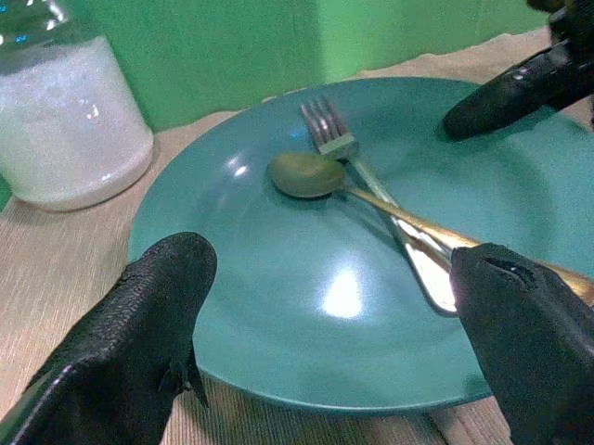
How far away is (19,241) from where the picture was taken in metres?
0.266

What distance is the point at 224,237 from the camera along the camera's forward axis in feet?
0.709

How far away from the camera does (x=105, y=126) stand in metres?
0.269

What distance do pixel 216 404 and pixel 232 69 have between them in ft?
0.942

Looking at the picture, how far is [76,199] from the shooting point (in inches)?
10.84

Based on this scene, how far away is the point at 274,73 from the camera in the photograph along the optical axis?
356 millimetres

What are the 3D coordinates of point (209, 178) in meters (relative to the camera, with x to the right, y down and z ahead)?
(-0.058, -0.028, 0.242)

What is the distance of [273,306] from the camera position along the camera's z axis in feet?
0.580

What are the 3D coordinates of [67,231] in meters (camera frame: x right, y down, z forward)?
(-0.165, 0.007, 0.267)

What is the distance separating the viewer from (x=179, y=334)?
79mm

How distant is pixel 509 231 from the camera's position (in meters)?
0.181

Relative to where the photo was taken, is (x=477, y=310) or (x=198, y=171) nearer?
(x=477, y=310)

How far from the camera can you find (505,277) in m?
0.077

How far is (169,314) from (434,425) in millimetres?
112

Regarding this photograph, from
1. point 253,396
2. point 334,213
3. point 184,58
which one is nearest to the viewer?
point 253,396

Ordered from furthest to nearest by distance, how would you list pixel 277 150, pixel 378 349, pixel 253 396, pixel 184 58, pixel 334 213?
pixel 184 58
pixel 277 150
pixel 334 213
pixel 378 349
pixel 253 396

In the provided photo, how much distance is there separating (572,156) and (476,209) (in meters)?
0.050

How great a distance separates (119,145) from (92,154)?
0.069 ft

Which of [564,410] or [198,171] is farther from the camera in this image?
[198,171]

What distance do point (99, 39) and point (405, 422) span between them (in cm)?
30.7

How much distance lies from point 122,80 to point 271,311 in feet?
0.741

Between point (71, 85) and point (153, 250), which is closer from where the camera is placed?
point (153, 250)

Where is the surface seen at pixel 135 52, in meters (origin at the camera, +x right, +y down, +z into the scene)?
(-0.139, -0.143, 0.318)
